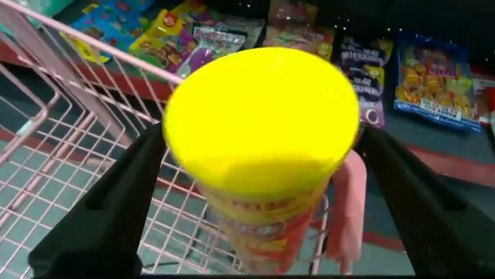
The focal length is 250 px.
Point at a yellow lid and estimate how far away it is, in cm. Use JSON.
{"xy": [261, 115], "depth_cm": 9.0}
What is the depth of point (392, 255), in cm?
82.6
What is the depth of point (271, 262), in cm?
16.4
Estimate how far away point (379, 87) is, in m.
0.50
